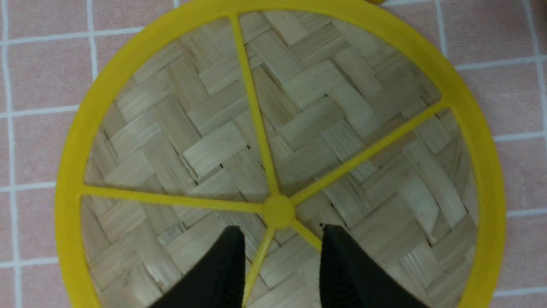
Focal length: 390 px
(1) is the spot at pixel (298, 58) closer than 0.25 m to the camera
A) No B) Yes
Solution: B
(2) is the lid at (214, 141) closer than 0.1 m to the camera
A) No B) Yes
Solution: A
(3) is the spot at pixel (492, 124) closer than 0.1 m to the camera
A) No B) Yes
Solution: A
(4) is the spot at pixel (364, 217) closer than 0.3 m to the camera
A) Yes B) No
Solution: A
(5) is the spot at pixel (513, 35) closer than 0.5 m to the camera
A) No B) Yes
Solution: B
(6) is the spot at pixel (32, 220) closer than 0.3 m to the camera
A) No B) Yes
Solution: B
